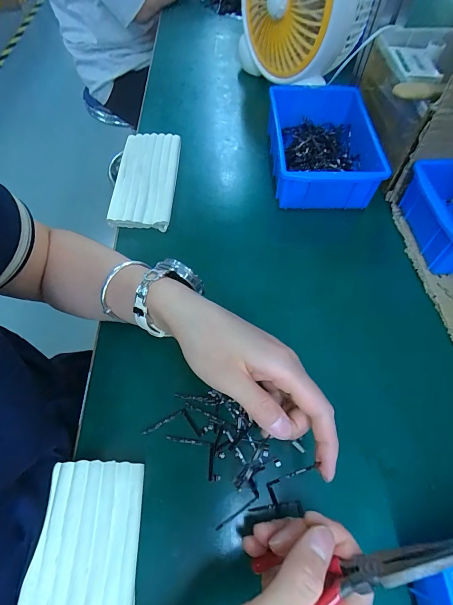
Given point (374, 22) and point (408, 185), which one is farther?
point (374, 22)

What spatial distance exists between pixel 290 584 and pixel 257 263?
35.9 centimetres

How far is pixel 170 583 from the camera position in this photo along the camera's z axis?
0.828ft

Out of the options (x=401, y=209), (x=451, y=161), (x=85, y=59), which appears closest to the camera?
(x=451, y=161)

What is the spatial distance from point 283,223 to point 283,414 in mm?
301

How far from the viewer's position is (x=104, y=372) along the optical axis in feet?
1.075

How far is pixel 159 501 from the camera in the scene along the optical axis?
27.9 centimetres

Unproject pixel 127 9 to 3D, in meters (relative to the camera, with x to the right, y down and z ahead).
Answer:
(-0.241, -0.714, 0.804)

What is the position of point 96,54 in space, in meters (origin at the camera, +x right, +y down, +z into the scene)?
(-0.390, -0.743, 0.991)

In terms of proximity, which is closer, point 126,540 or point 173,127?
point 126,540

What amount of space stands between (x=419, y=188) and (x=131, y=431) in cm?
42.1

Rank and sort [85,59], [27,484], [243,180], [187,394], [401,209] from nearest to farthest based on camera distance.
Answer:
[27,484] → [187,394] → [401,209] → [243,180] → [85,59]

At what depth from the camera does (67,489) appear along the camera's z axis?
26.8 centimetres

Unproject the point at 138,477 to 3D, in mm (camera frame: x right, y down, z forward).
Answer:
(-73, 145, 272)

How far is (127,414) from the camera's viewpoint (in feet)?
1.011

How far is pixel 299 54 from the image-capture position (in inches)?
22.45

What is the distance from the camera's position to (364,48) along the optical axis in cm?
47.5

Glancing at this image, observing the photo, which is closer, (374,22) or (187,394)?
(187,394)

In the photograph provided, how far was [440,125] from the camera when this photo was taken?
0.365 metres

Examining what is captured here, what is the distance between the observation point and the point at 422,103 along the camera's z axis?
0.368 meters

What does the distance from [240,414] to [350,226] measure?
29.8cm

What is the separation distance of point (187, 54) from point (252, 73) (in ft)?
0.546

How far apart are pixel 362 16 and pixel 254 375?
550 millimetres
